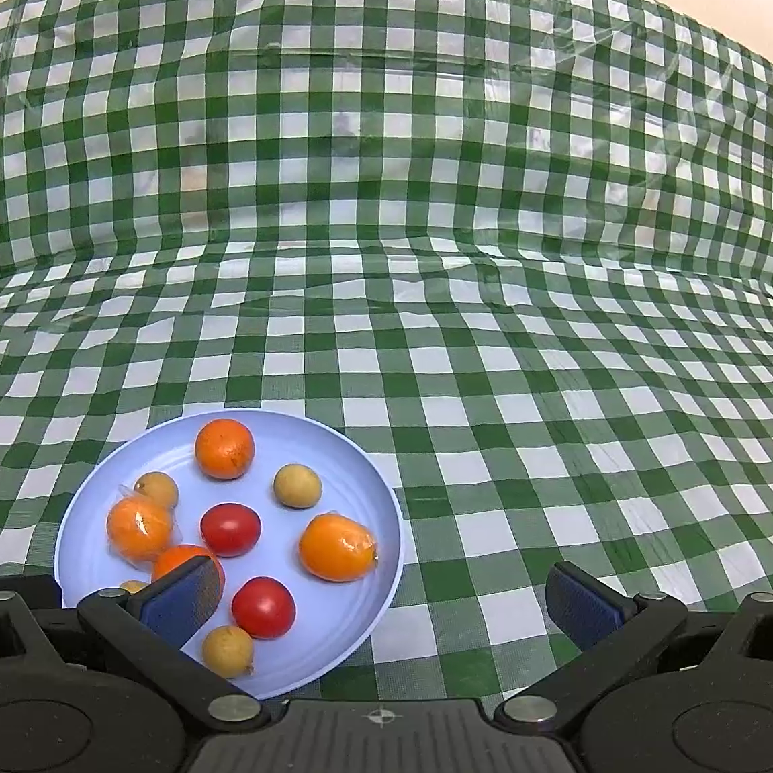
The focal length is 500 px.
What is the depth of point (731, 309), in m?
0.577
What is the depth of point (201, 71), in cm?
43.0
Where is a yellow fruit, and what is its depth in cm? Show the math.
Position in the image: (295, 487)
Opposite edges: (273, 486), (321, 486)
Size in the image = 321 - 273 = 48 px
True size ≈ 2.9 cm
Depth = focal length × true size / size in the image = 500 × 2.9 / 48 = 30.2 cm
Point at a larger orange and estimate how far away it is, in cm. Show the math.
Position in the image: (337, 547)
Opposite edges: (303, 532), (371, 566)
Size in the image = √((371 - 303)² + (566 - 532)²) = 76 px
True size ≈ 4.1 cm
Depth = focal length × true size / size in the image = 500 × 4.1 / 76 = 27.0 cm
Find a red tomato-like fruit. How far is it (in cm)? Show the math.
Position in the image: (262, 608)
Opposite edges: (242, 586), (287, 631)
Size in the image = √((287 - 242)² + (631 - 586)²) = 64 px
True size ≈ 3.1 cm
Depth = focal length × true size / size in the image = 500 × 3.1 / 64 = 24.2 cm
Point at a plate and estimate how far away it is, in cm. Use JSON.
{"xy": [337, 614], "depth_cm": 25.0}
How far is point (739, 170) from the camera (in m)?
0.560
